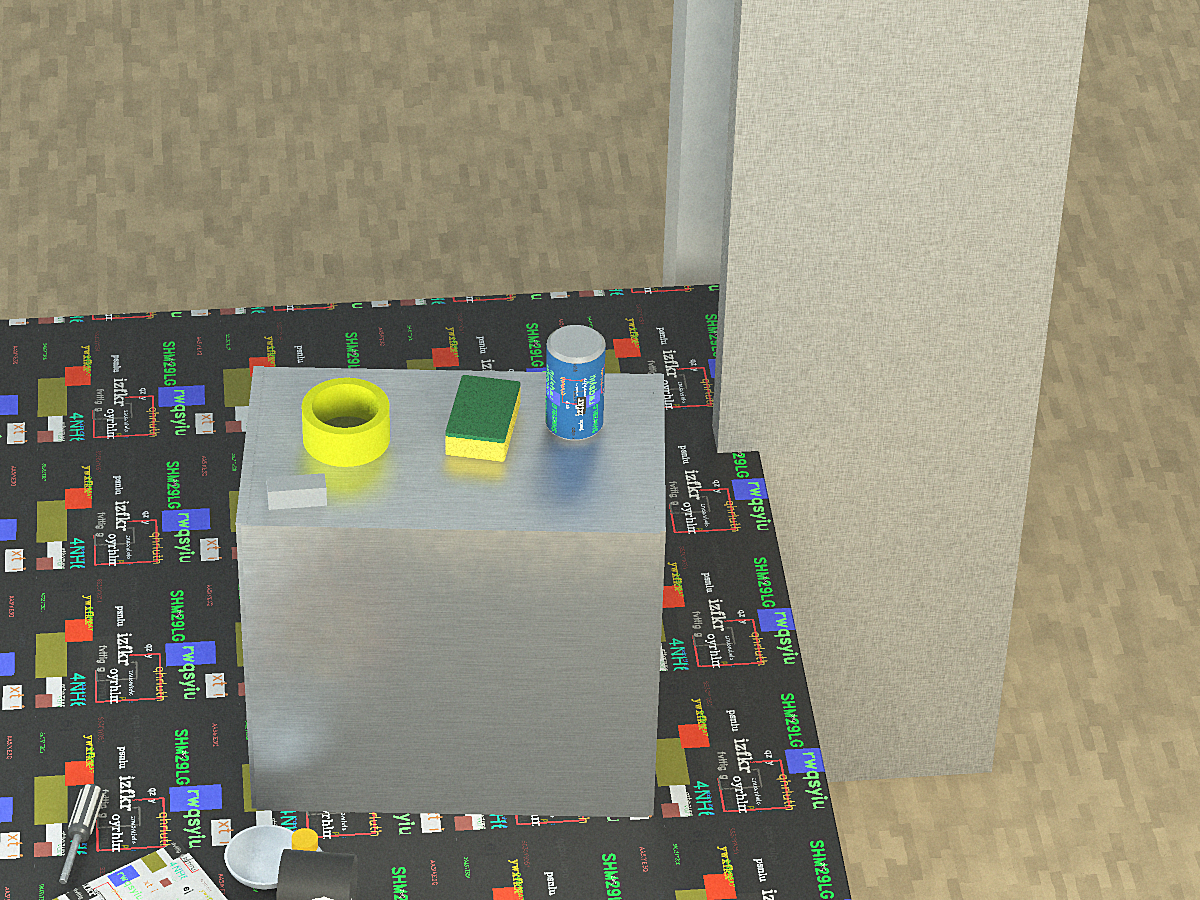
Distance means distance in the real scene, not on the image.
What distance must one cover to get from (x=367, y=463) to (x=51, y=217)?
7.370 ft

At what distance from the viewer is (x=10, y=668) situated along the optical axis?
4.695 m

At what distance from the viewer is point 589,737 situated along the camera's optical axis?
14.568 ft

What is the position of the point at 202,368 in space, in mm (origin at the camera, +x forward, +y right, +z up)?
(5133, -533, 109)

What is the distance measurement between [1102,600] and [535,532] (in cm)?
174.9

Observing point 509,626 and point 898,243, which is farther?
point 898,243

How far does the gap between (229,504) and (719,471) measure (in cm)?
63.8

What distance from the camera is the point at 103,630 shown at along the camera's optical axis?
4.748 m

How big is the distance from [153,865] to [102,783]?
159 mm

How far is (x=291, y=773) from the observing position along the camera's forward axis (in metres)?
4.482

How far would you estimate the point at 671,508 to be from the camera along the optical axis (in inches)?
194.52

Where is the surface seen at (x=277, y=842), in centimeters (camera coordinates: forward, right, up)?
(446.9, -37.6, -45.8)

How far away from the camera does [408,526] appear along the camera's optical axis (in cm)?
422.9

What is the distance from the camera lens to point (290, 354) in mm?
5158

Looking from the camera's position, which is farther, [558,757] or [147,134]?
[147,134]

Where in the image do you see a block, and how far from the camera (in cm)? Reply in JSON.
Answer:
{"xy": [296, 491], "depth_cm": 423.3}

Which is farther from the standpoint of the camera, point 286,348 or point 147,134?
point 147,134

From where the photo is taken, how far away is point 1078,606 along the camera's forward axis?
575.3cm
